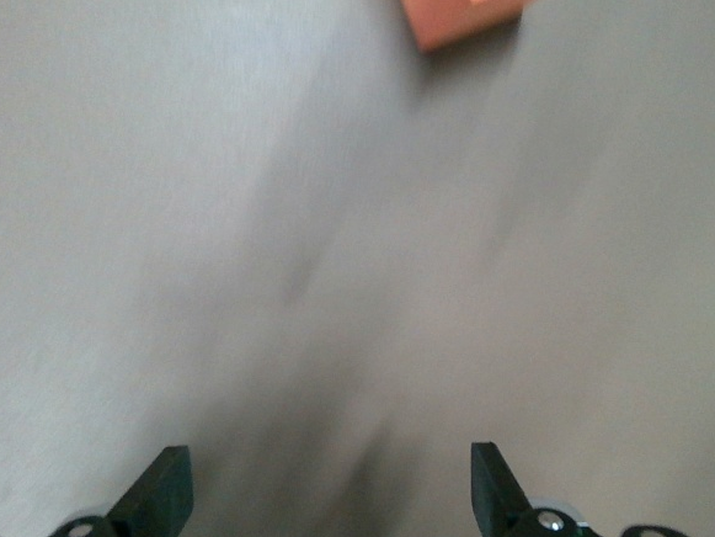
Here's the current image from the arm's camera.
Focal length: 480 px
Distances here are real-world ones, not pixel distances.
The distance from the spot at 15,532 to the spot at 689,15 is 0.44 m.
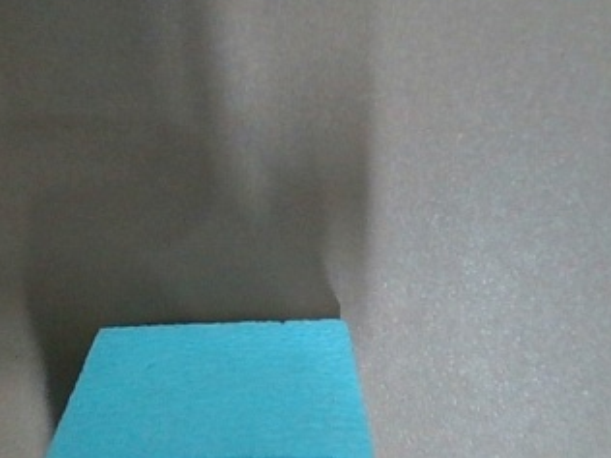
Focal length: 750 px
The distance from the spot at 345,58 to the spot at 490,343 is 0.08 m.
